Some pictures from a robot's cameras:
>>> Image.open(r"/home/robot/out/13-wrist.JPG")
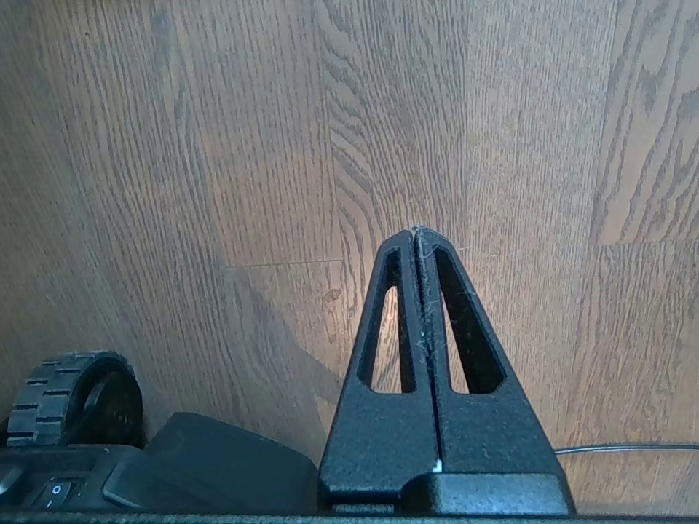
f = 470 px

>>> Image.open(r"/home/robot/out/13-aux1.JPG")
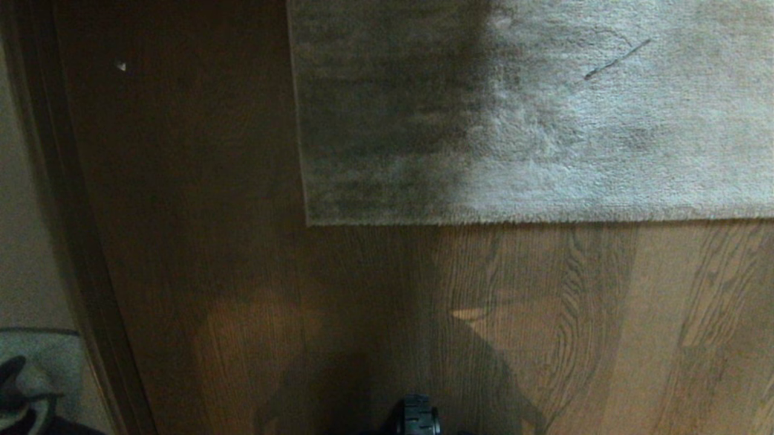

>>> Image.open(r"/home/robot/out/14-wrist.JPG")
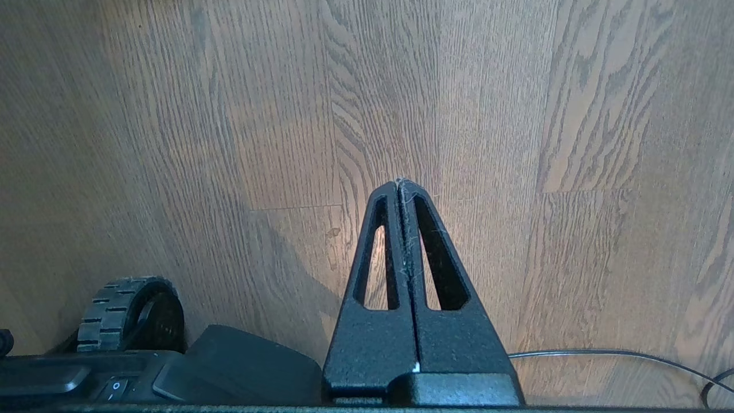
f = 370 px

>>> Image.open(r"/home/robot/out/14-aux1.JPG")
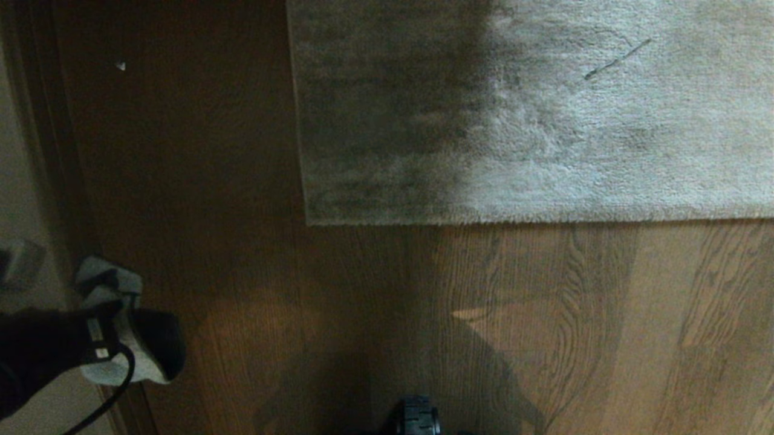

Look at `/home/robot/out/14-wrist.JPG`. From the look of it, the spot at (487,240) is 49.2 centimeters from the camera.
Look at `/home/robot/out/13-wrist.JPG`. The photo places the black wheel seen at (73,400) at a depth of 44.9 centimeters.
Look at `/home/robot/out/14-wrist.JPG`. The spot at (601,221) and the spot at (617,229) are 2.8 centimeters apart.
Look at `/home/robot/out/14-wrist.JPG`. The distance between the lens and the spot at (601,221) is 47.9 centimeters.
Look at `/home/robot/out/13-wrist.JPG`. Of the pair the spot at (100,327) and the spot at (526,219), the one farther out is the spot at (100,327).
